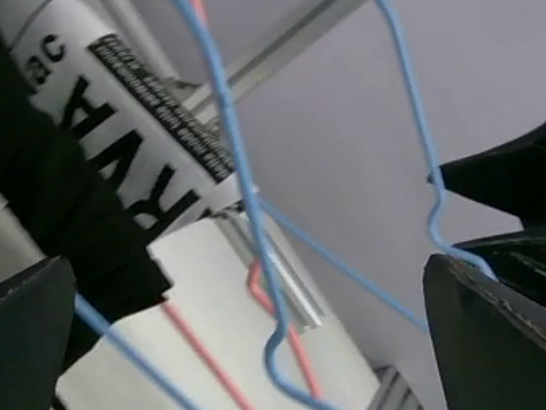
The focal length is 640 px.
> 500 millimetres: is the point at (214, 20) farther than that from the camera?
Yes
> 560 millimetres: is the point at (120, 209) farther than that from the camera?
No
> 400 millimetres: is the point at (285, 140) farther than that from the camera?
Yes
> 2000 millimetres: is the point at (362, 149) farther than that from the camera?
No
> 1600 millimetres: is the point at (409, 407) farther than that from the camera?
No
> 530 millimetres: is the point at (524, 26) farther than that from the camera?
Yes
